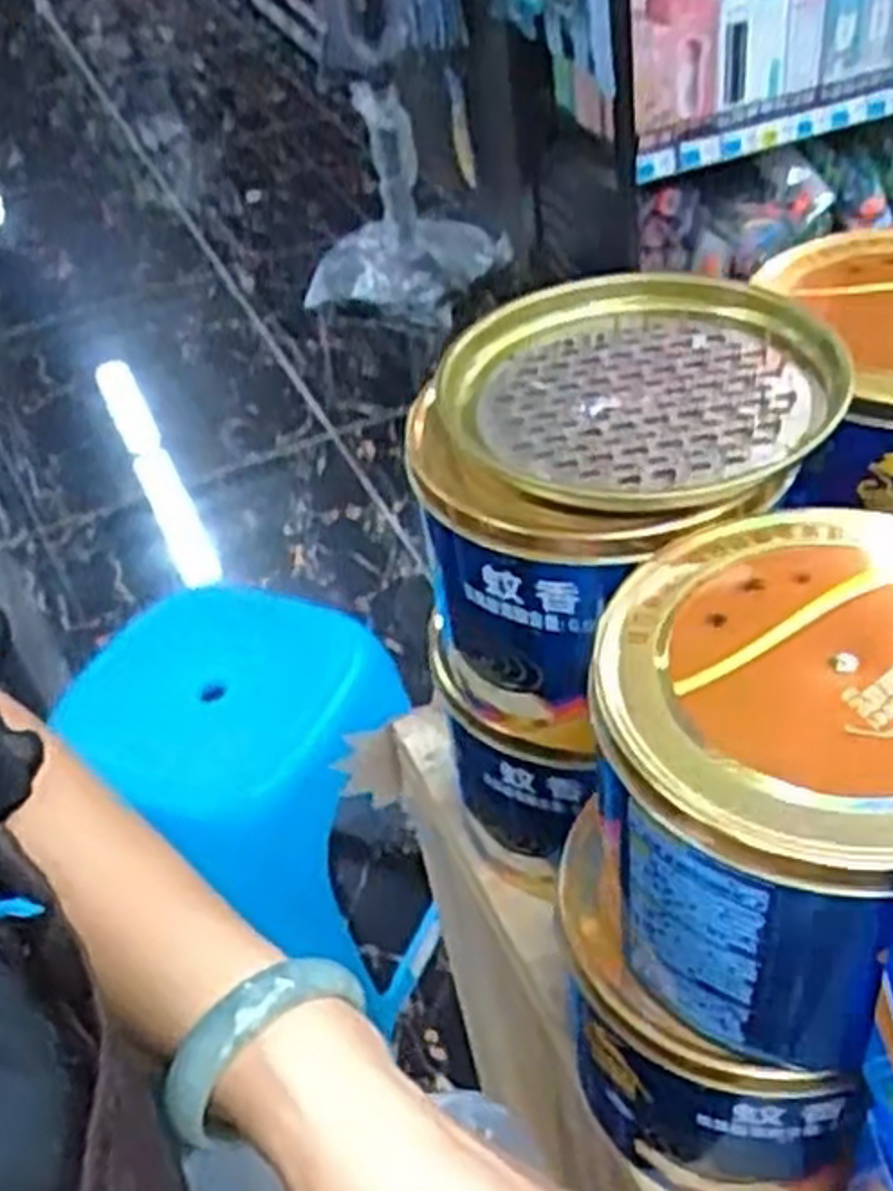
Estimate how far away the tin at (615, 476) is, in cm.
46.0
